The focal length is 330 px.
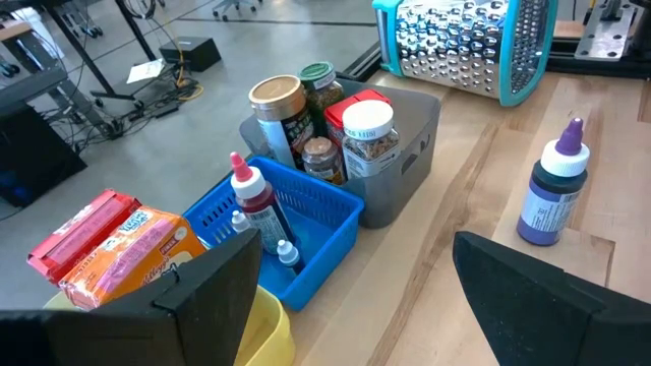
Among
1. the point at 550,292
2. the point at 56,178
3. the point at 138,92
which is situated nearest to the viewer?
the point at 550,292

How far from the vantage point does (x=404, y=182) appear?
1.051ft

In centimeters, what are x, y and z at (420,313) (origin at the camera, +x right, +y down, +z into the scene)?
(7.5, 10.4, 26.7)

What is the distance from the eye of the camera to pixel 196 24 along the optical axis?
3.95m

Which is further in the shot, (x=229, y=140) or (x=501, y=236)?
(x=229, y=140)

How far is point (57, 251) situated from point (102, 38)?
4.92 meters

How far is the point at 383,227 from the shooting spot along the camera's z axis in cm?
33.6

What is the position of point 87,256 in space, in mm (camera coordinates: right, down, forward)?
(-155, 46, 210)

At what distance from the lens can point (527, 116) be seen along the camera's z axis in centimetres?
41.0

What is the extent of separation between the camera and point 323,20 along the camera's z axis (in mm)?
3243

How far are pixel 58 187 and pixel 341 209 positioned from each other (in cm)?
251.6

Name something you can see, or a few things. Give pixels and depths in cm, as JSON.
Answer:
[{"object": "trays", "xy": [310, 277], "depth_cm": 27.2}]

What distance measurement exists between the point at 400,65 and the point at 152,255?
0.44 metres

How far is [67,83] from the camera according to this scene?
2.25 metres

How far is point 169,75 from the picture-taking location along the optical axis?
114.30 inches

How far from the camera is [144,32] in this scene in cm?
351.4

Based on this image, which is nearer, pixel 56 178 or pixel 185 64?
pixel 56 178

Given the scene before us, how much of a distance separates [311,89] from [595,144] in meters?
0.31
